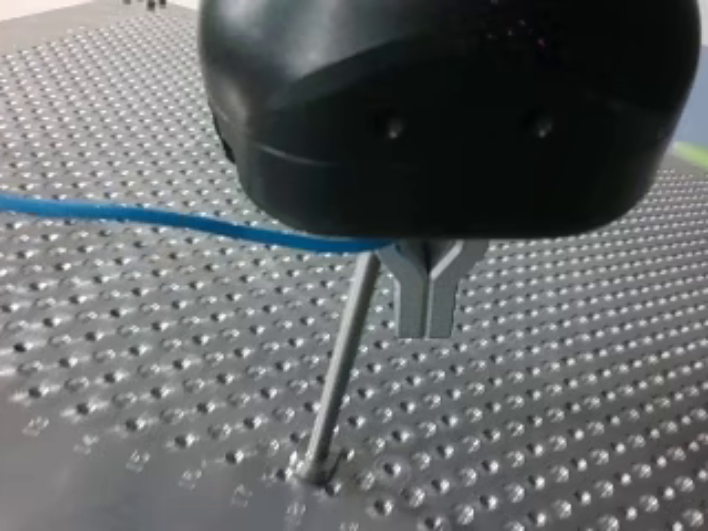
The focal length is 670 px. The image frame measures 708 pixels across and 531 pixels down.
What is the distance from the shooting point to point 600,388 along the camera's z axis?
350 millimetres

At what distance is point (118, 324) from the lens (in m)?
0.309

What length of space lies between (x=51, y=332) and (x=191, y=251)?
9.8cm

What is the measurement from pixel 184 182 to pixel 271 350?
17.0 cm

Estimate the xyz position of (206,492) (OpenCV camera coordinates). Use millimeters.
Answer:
(-53, 81, 241)

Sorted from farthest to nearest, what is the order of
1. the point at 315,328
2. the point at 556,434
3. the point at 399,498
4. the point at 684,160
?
the point at 684,160, the point at 315,328, the point at 556,434, the point at 399,498

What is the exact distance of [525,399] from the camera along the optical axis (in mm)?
328

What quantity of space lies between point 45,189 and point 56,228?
0.046m

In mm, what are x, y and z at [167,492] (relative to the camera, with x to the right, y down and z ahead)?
(-66, 80, 237)

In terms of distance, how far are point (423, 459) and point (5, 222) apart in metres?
0.248

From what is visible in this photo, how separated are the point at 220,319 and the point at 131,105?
276mm

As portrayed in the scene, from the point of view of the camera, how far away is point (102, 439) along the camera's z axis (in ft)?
0.824

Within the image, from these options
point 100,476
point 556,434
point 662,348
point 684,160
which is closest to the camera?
point 100,476

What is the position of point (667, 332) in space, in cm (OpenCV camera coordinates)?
(19.6, 4.2, 41.7)

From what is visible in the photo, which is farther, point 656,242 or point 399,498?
point 656,242

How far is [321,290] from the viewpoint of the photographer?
14.62 inches

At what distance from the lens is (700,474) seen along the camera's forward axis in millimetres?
312

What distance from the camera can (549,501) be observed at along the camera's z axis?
0.896 feet

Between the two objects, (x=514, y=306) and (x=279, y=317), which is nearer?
(x=279, y=317)

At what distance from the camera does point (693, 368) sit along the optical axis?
1.271 ft

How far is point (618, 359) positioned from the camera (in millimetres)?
377

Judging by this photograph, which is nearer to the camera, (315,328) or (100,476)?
(100,476)

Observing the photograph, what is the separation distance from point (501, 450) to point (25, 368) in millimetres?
202
